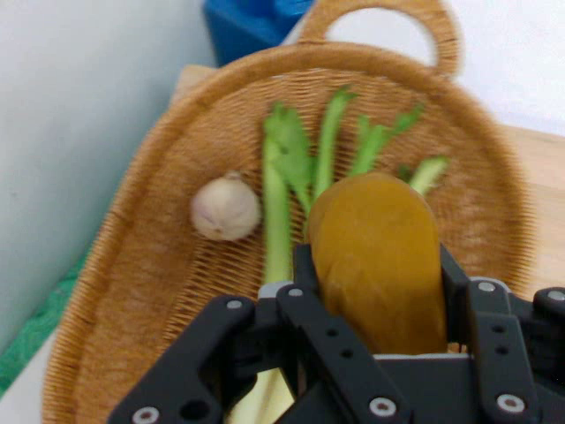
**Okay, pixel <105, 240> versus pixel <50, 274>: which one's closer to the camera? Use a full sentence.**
For pixel <105, 240> versus pixel <50, 274>, closer to the camera is pixel <105, 240>.

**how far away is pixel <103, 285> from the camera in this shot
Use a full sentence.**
Pixel <103, 285> has a depth from the camera of 13 inches.

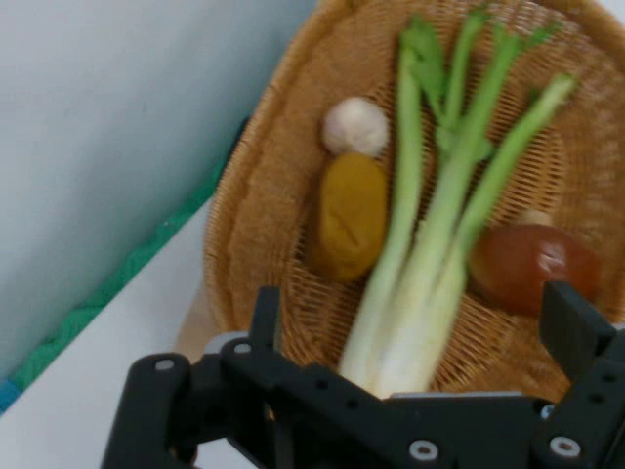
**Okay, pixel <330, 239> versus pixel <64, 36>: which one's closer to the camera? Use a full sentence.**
For pixel <330, 239> versus pixel <64, 36>, closer to the camera is pixel <330, 239>.

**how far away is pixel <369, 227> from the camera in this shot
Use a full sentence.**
Pixel <369, 227> has a depth from the camera of 15 inches.

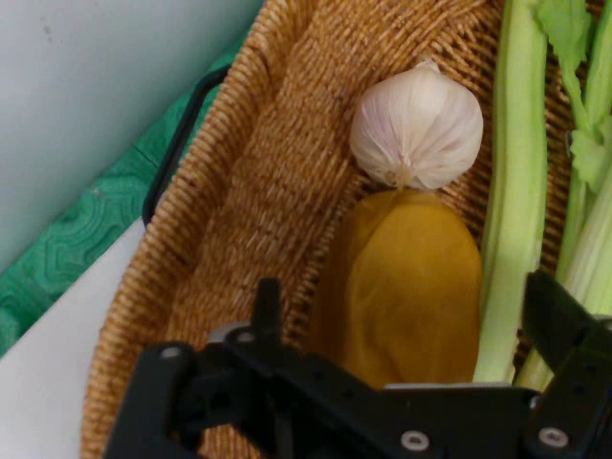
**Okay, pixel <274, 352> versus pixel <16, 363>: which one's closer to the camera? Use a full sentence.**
For pixel <274, 352> versus pixel <16, 363>, closer to the camera is pixel <274, 352>.

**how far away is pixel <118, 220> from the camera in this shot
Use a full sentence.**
Pixel <118, 220> has a depth from the camera of 19 inches.

